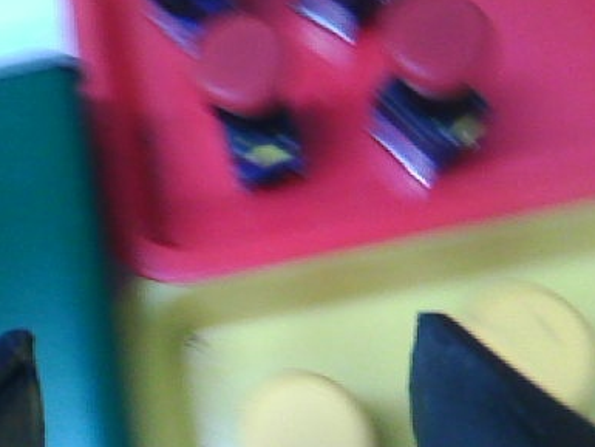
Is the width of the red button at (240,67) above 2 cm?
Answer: yes
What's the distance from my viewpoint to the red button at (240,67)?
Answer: It's 27 cm away.
